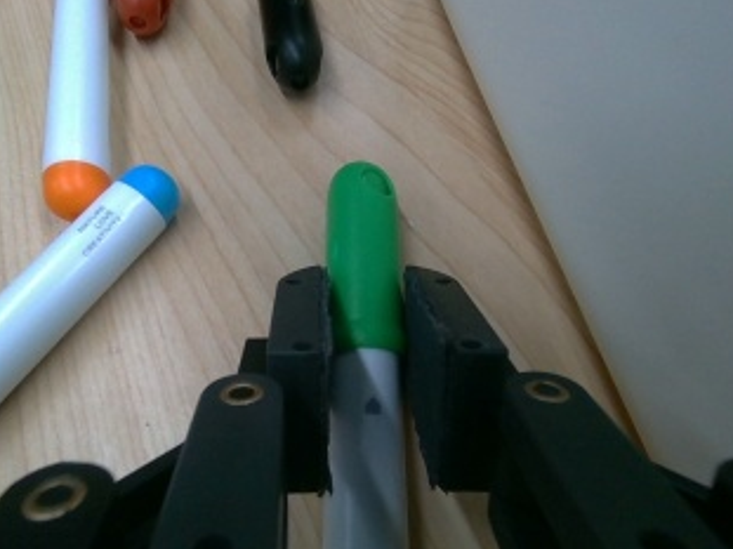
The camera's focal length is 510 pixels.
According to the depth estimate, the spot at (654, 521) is 5.0 centimetres from the camera.
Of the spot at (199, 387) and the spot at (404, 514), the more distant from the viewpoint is the spot at (199, 387).
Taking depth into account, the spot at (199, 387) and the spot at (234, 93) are 8.5 centimetres apart.
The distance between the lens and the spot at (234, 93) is 14.4 centimetres.
